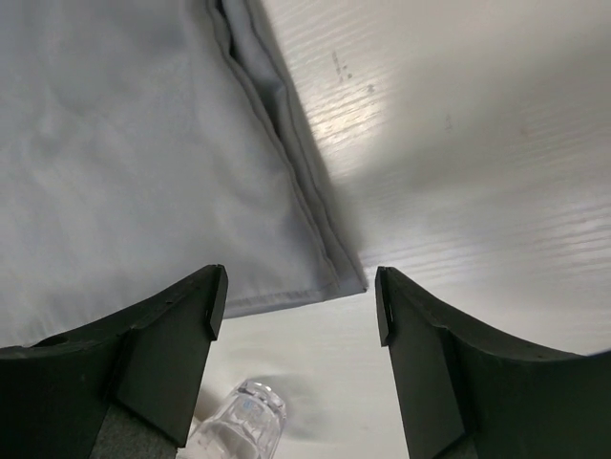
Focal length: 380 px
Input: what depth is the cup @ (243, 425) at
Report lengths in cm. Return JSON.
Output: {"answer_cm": 25.2}
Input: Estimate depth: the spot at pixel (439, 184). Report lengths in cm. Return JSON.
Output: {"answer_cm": 17.2}
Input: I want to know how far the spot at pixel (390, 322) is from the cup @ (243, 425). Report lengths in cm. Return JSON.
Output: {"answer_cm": 17.4}
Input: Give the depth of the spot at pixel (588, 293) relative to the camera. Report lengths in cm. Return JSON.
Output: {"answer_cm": 16.6}
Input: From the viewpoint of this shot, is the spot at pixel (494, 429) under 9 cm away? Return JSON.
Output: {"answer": true}
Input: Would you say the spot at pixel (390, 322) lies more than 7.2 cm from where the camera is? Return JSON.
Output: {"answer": true}
